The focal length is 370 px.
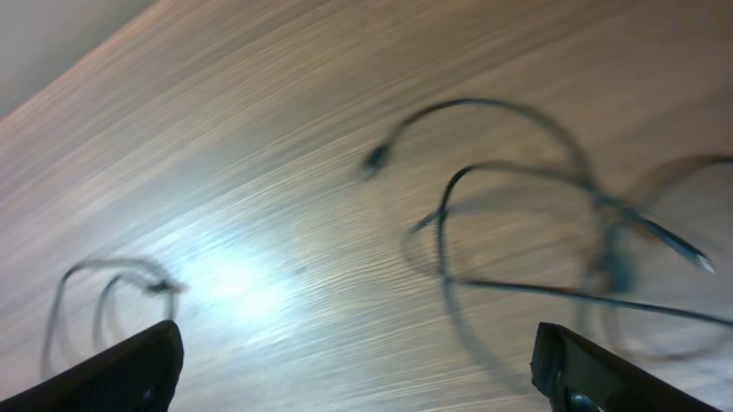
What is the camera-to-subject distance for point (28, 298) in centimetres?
44.5

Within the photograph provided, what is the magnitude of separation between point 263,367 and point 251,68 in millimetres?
286

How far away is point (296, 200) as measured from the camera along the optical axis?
0.34 m

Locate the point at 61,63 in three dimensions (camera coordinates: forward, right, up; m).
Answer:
(0.440, -0.361, 0.170)

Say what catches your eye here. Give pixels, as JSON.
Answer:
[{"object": "cables", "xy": [515, 168]}]

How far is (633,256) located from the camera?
26.0 centimetres

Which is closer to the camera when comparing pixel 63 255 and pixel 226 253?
pixel 226 253

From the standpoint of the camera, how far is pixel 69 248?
427 millimetres

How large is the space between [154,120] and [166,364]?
37.6 cm

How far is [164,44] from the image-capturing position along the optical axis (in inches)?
15.48

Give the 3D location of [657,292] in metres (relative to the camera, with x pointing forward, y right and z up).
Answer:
(0.255, 0.205, -0.061)

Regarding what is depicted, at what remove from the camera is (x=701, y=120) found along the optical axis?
25.0 centimetres

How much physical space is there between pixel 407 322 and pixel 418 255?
0.184 feet

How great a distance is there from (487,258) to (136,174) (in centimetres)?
36.7

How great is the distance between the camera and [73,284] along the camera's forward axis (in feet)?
1.39

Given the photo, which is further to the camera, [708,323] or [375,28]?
[375,28]

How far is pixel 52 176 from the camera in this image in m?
0.44
